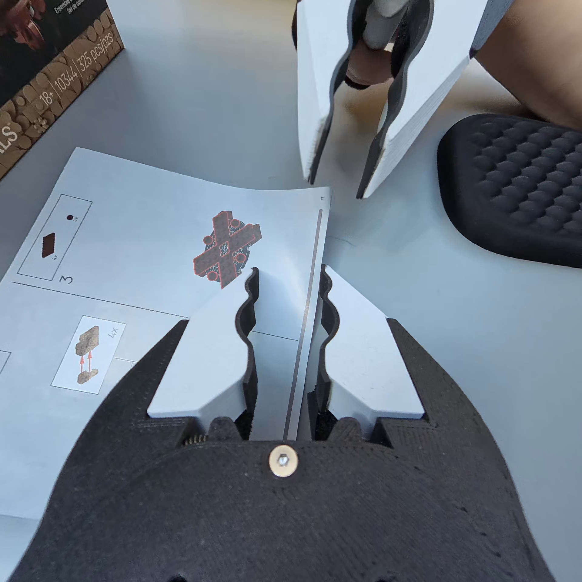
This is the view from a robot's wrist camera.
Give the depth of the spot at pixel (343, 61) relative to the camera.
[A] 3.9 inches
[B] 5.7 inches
A
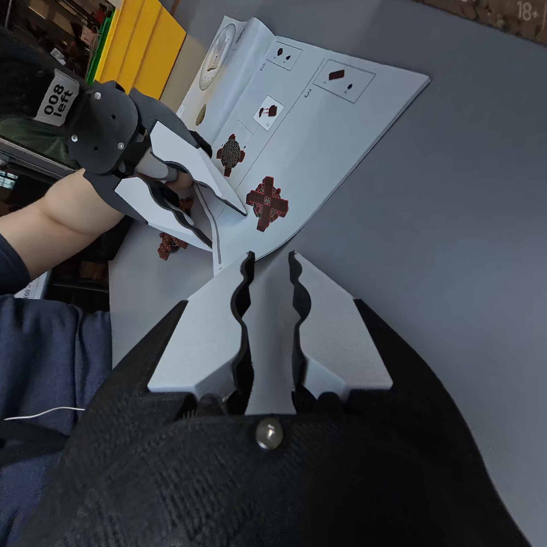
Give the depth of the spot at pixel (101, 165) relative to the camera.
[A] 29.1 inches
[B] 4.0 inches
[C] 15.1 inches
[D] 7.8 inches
D
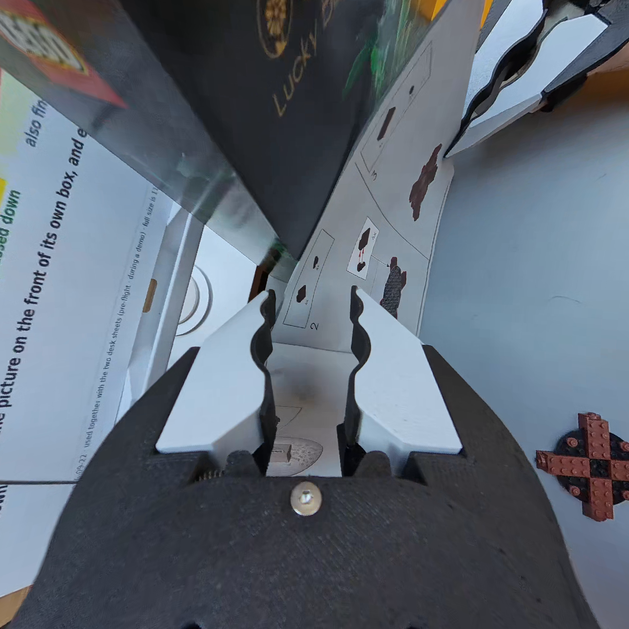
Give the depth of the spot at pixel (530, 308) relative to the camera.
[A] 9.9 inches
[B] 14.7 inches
A
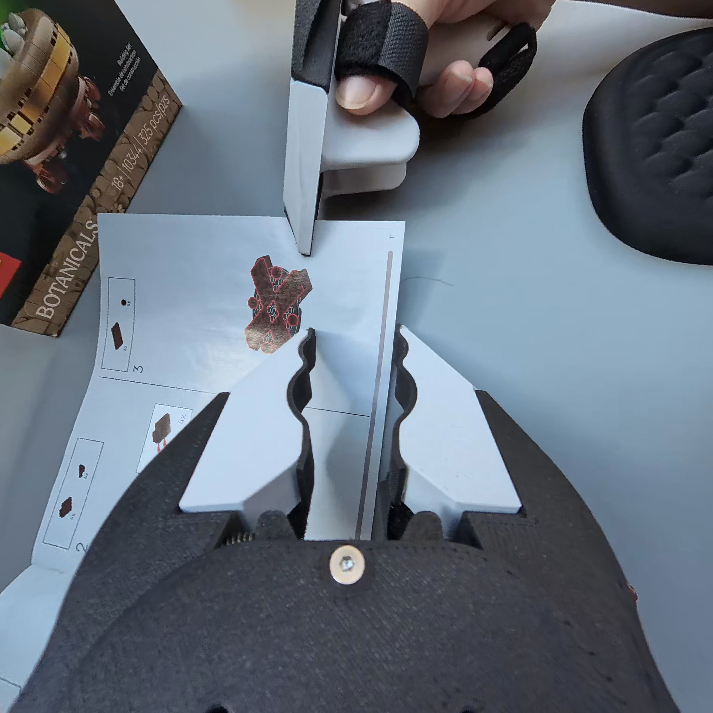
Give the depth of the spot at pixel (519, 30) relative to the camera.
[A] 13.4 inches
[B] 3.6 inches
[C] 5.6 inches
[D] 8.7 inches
C
